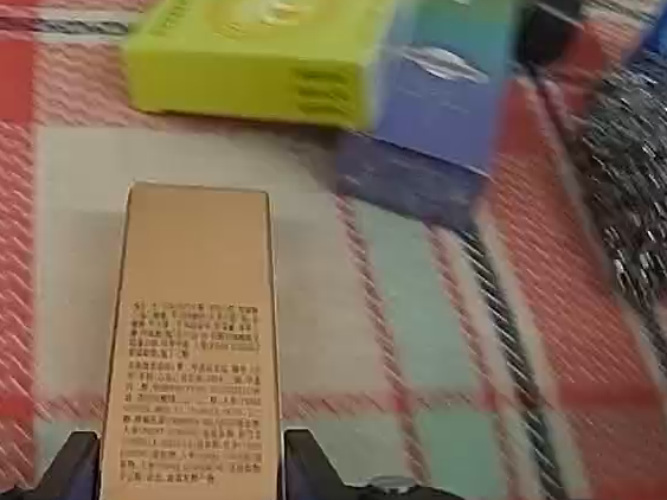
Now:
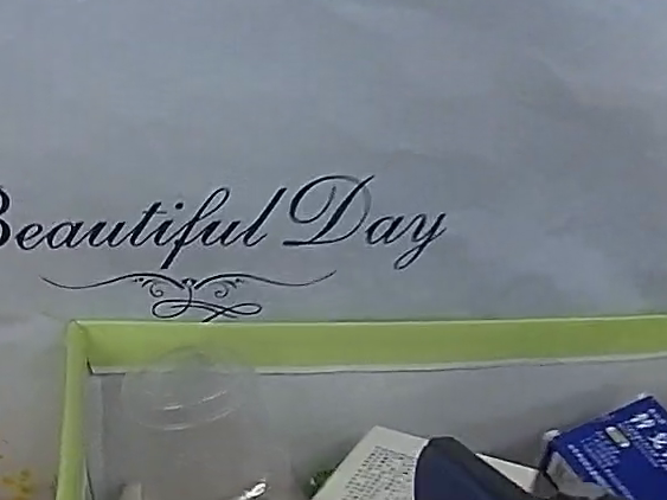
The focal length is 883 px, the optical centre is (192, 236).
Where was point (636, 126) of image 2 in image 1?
out of view
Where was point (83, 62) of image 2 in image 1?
out of view
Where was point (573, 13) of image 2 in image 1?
out of view
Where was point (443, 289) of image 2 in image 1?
out of view
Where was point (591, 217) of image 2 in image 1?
out of view
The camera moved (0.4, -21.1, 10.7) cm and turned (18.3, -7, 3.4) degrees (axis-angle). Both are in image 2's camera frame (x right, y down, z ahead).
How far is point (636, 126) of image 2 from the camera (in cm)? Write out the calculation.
Match in image 1: out of view, so can't triangulate
Estimated depth ≈ 27.5 cm
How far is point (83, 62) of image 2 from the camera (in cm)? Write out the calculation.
Match in image 1: out of view, so can't triangulate
Estimated depth ≈ 25.4 cm
